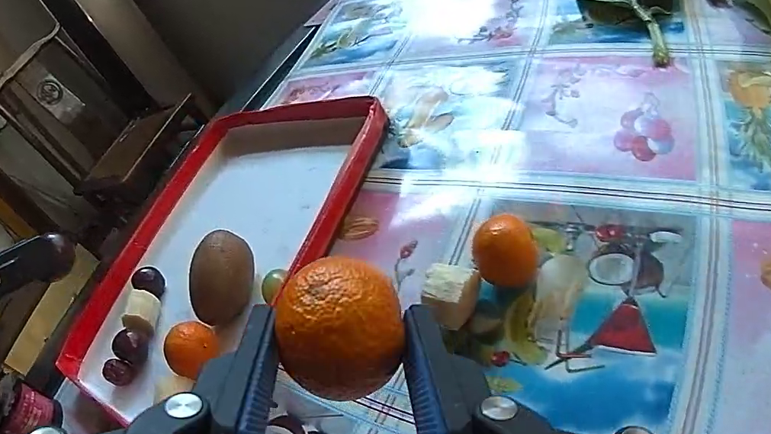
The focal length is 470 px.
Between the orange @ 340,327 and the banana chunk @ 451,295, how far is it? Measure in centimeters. 11.9
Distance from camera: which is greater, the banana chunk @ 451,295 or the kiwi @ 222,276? kiwi
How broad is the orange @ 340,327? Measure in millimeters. 29
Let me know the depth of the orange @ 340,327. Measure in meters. 0.100
